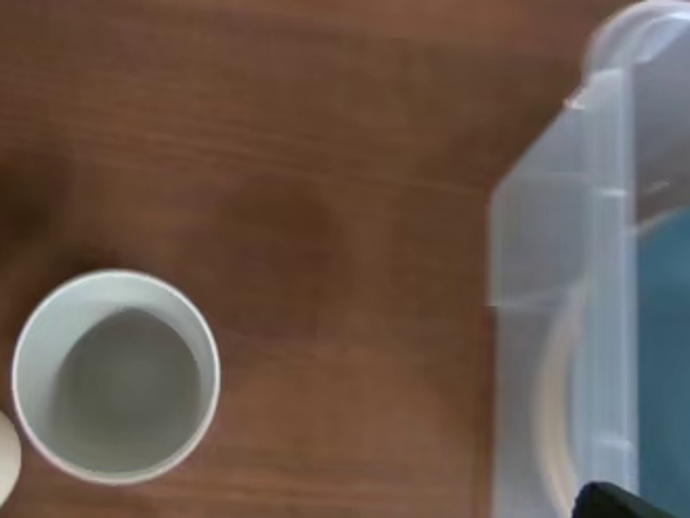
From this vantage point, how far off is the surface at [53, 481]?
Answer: 30.6 cm.
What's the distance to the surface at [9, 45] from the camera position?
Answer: 34.7 cm.
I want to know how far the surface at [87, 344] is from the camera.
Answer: 30.7 cm.
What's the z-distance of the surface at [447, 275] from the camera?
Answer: 36.6 cm.
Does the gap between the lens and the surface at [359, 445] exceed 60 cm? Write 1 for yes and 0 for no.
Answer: 0
